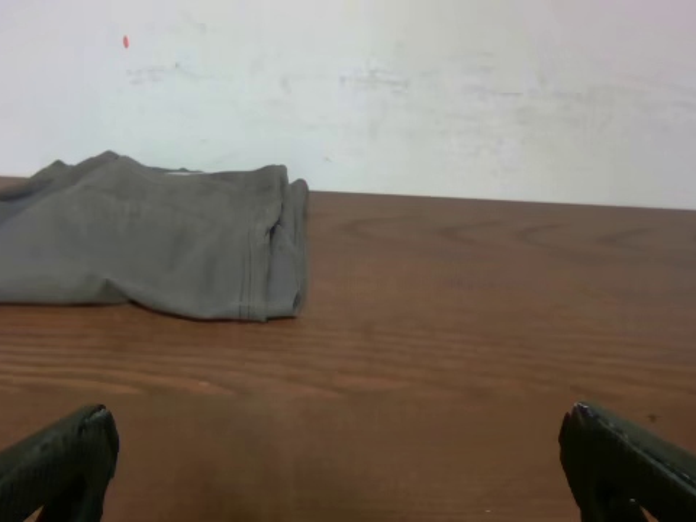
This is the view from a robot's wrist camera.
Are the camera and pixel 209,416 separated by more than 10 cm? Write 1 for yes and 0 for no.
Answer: 1
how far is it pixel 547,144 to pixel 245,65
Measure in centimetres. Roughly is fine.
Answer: I'd say 38 cm.
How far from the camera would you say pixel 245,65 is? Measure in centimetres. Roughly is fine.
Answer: Roughly 52 cm.
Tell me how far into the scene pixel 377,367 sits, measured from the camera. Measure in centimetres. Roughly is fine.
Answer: Maybe 35 cm.
